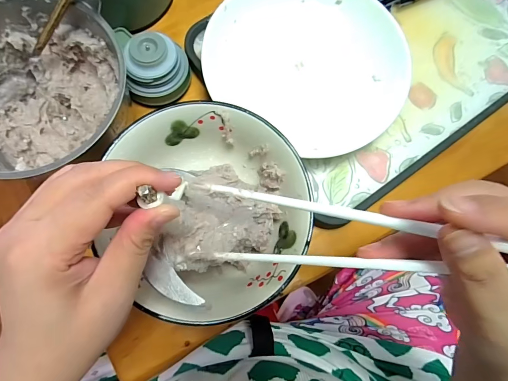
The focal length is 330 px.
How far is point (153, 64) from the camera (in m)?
0.33
